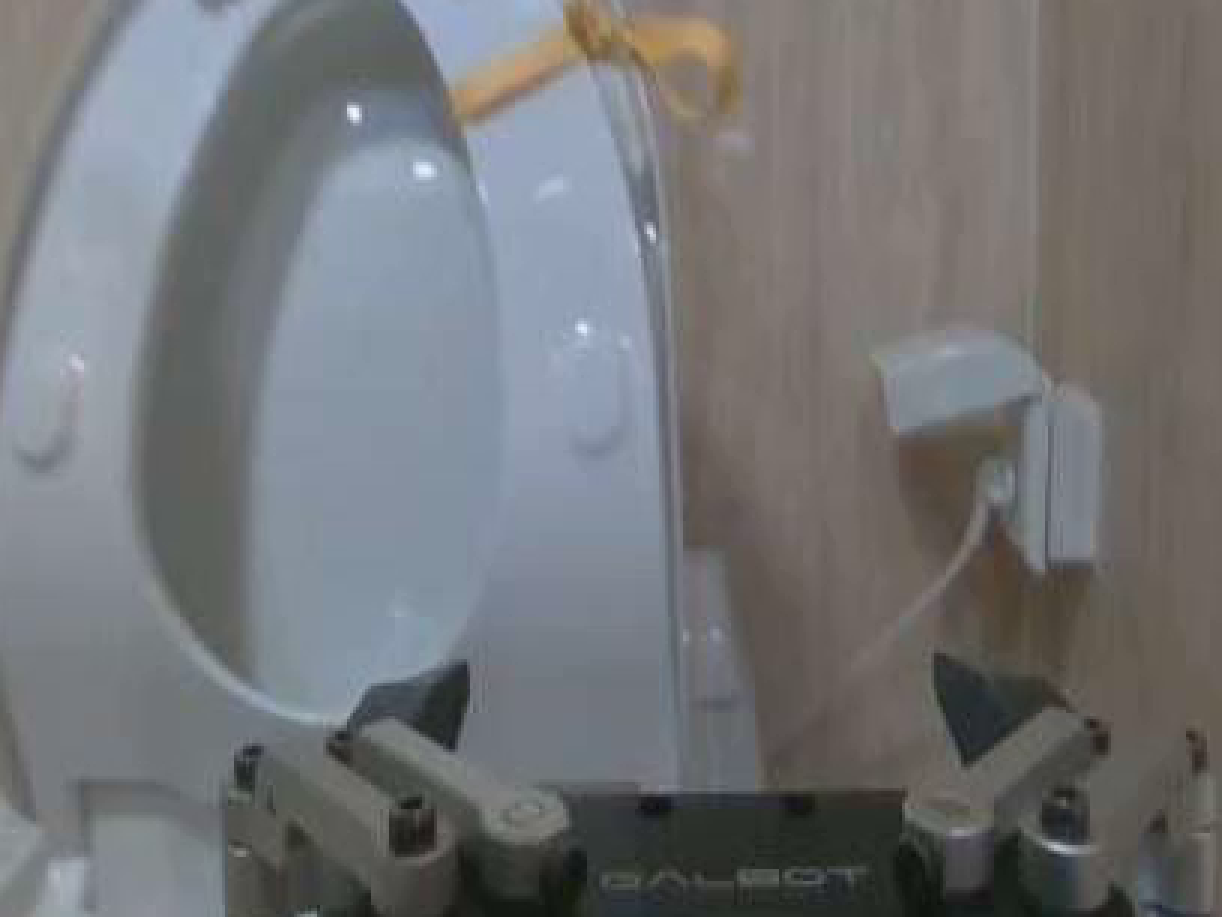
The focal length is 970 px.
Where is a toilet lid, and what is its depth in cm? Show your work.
Pixel: (330, 436)
Opposite edges: (5, 336), (663, 296)
Size in pixels = √((663 − 5)² + (336 − 296)²) = 659 px
Real size ≈ 33.5 cm
Distance = focal length × real size / size in pixels = 970 × 33.5 / 659 = 49.3 cm
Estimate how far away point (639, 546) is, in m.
0.44
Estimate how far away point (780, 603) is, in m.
0.81
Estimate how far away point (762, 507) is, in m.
0.80
